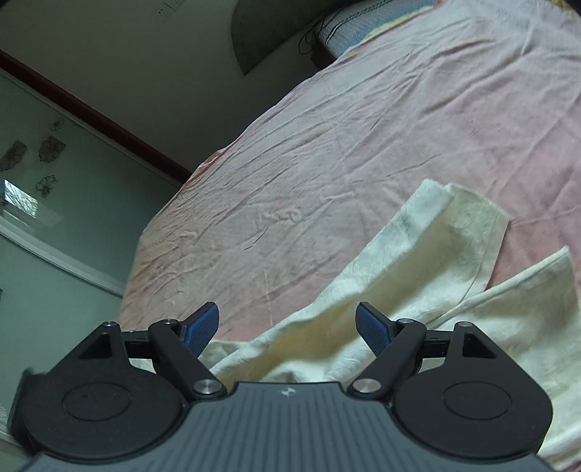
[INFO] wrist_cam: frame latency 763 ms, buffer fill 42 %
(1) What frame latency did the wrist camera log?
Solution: The wrist camera logged a frame latency of 763 ms.
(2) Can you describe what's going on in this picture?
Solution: A black gripper reaches in from the bottom of the view over a wrinkled, pale pink sheet. A cream-coloured garment is spread out in front of it. A dark wooden strip runs along the edge of the sheet, with a darker floor area beyond.
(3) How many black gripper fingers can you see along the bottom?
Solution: Two
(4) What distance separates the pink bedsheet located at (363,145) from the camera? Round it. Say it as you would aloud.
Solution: Twelve inches
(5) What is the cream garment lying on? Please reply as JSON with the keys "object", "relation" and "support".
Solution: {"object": "cream garment", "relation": "on", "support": "pale pink sheet"}
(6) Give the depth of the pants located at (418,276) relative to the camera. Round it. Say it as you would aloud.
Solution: Seven inches
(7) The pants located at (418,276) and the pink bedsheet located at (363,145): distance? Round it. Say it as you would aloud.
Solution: Eight inches
